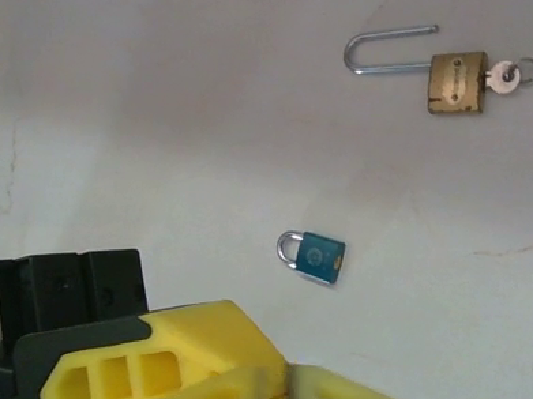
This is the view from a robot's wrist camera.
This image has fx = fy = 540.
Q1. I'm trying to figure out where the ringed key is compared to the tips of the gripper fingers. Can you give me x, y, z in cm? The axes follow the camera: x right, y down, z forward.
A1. [11.4, -9.4, 16.5]

